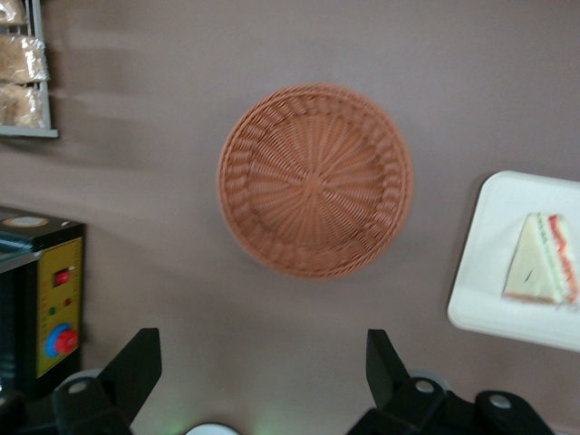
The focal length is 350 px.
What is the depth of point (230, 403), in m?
0.69
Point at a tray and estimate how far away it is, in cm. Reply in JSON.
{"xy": [486, 290], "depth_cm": 58.1}
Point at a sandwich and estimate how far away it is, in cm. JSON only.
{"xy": [541, 271], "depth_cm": 56.4}
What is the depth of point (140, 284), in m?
0.66
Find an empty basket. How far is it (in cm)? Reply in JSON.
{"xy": [314, 179], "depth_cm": 56.3}
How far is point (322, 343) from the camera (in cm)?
63.9
